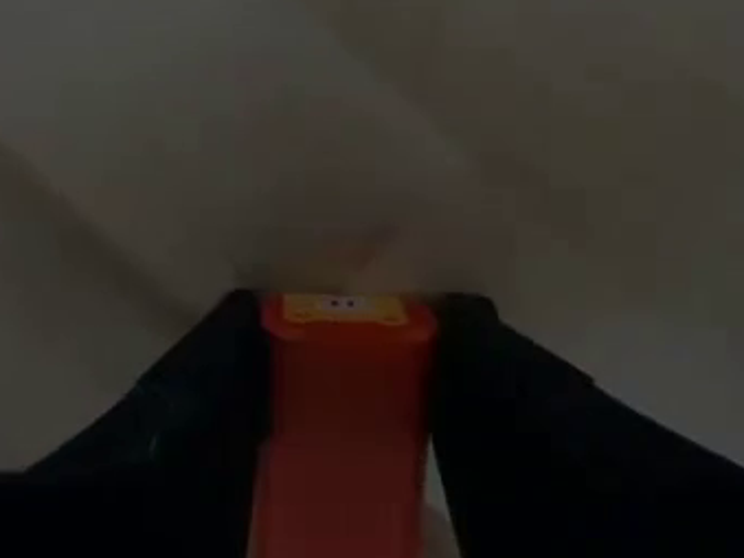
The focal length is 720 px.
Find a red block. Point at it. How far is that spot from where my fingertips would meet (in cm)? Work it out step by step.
Where the fingertips would meet: pixel (344, 320), depth ~ 10.9 cm
Red block: pixel (341, 405), depth ~ 9.0 cm
Forward = object depth - fingertip depth = 9.0 - 10.9 = -1.9 cm
Right of the fingertips ~ -0.2 cm
Down from the fingertips ~ 0.8 cm
Total distance = sqrt(forward**2 + right**2 + down**2) = sqrt((-1.9)**2 + (-0.2)**2 + 0.8**2) = 2.1 cm
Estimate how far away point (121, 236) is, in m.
0.099
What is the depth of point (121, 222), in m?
0.099
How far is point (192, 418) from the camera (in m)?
0.067
